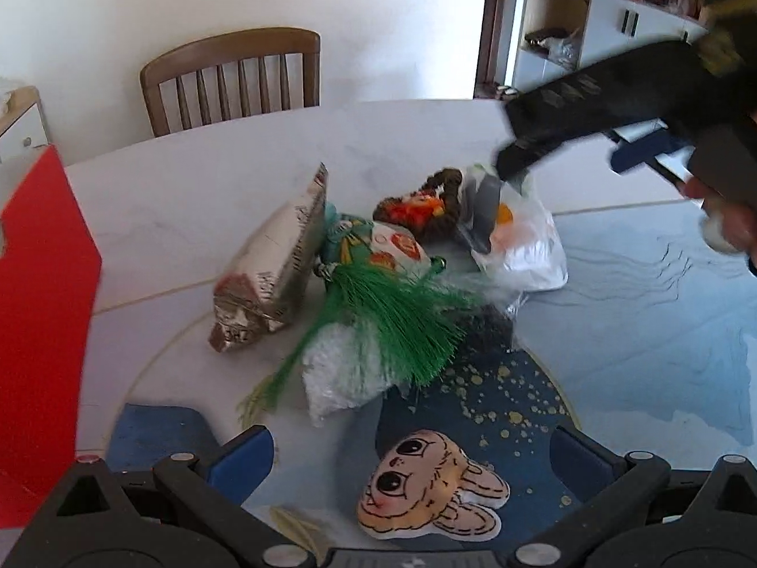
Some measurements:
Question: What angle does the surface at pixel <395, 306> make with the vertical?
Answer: Roughly 76°

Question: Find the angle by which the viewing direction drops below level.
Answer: Roughly 43°

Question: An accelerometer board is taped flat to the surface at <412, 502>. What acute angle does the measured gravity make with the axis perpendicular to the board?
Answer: Roughly 14°

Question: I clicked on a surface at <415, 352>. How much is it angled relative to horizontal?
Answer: Roughly 35°

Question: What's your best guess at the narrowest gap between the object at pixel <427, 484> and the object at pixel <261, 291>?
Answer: Roughly 82 millimeters

